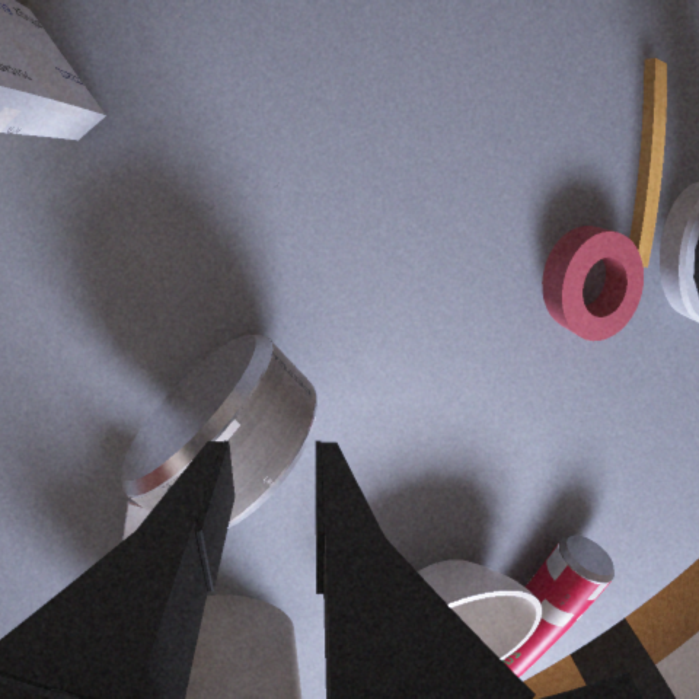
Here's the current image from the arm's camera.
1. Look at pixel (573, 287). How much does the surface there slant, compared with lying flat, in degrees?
0
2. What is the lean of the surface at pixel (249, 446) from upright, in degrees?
58
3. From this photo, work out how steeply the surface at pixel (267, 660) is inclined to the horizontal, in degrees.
89
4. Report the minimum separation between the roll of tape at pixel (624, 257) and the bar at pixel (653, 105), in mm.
3
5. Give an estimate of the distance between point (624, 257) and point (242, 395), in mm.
198
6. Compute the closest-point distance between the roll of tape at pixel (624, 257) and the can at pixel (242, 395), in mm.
128
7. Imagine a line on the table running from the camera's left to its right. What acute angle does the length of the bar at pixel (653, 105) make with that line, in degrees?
85
